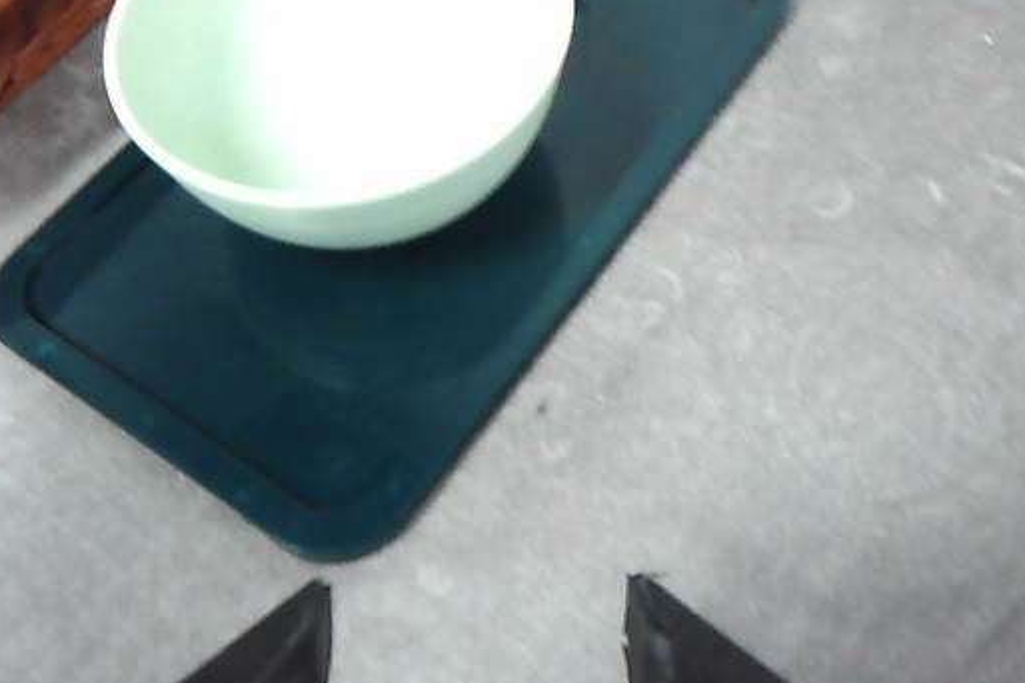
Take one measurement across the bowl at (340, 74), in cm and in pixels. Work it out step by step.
Physical span ≈ 12.5 cm
Edge pixels: (106, 81), (556, 81)
Apparent span = 556 - 106 = 450 px
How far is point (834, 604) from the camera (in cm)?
23.8
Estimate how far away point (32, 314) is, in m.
0.288
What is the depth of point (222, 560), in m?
0.255
